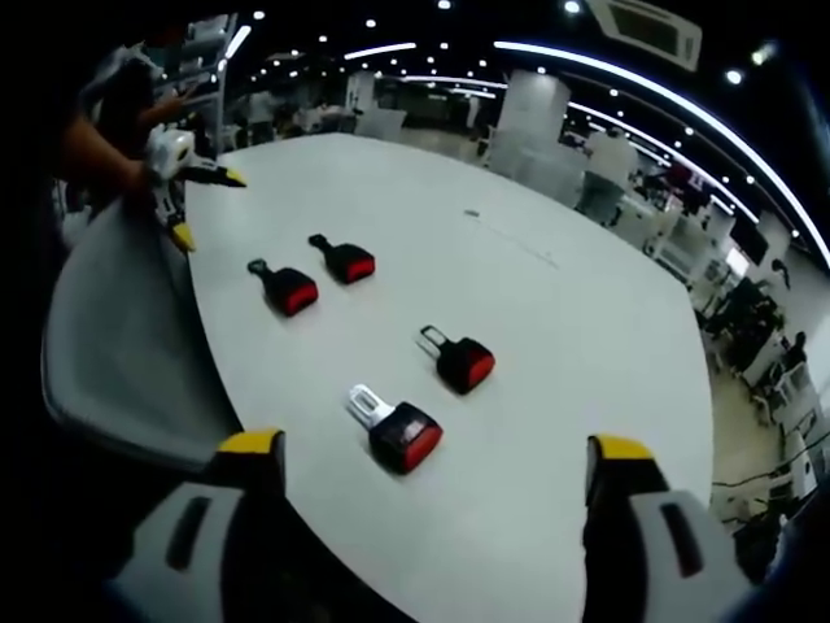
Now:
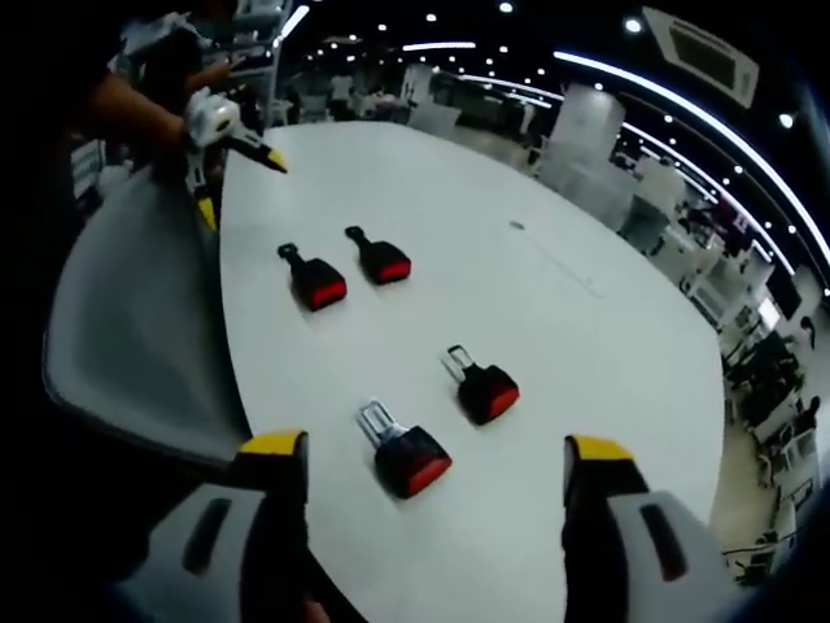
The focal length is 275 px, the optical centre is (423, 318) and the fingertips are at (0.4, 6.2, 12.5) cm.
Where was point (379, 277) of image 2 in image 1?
[346, 276]
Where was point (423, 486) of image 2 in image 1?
[419, 459]
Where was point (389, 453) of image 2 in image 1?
[382, 433]
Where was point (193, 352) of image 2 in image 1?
[181, 367]
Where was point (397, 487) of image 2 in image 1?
[394, 464]
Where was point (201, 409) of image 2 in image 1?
[195, 413]
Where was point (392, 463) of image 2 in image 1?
[386, 441]
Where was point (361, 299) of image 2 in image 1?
[332, 298]
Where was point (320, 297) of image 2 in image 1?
[294, 303]
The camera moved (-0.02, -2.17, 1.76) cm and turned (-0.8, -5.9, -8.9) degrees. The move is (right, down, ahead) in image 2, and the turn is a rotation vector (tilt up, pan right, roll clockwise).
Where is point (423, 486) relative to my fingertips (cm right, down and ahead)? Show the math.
In image 1: (419, 459)
Lens distortion: too large to triangulate
Depth by eye ≈ 18.4 cm
Right of the camera ≈ 0.0 cm
Down from the camera ≈ 12.9 cm
From the fingertips = (right, down, depth) - fingertips = (0.0, 12.9, 18.4) - (0.4, 6.2, 12.5) = (-0.4, 6.7, 5.9) cm
Would the fingertips close on that exact spot? no
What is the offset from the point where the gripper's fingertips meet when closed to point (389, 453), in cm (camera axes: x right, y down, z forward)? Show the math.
In image 1: (382, 433)
Lens distortion: too large to triangulate
Depth by eye ≈ 19.3 cm
Right of the camera ≈ -2.6 cm
Down from the camera ≈ 10.4 cm
From the fingertips = (right, down, depth) - fingertips = (-2.6, 10.4, 19.3) - (0.4, 6.2, 12.5) = (-3.0, 4.2, 6.8) cm
Would the fingertips close on that exact spot? no
